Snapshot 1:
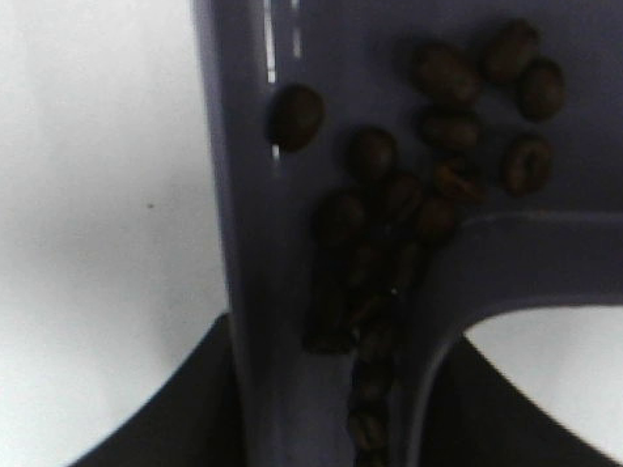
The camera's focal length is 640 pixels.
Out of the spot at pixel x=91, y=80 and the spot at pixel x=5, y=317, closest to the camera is the spot at pixel x=91, y=80.
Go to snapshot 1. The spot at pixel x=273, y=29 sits 0.10 m from the camera.
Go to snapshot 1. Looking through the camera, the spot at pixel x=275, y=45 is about 0.10 m away.
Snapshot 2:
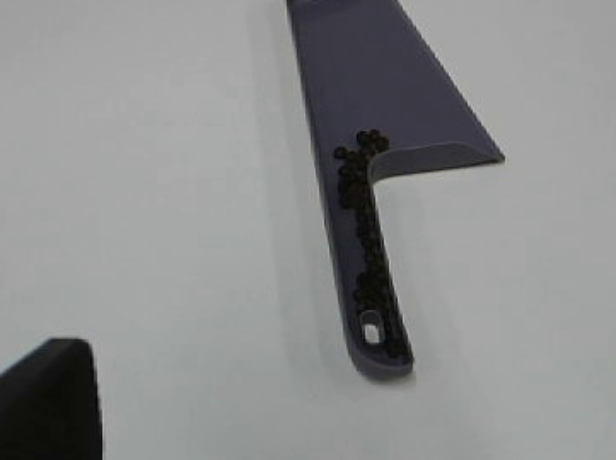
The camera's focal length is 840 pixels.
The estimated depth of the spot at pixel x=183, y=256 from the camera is 0.40 m.
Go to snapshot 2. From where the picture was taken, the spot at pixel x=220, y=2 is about 0.51 m away.
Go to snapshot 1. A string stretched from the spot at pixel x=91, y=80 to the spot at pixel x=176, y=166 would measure 0.02 m.
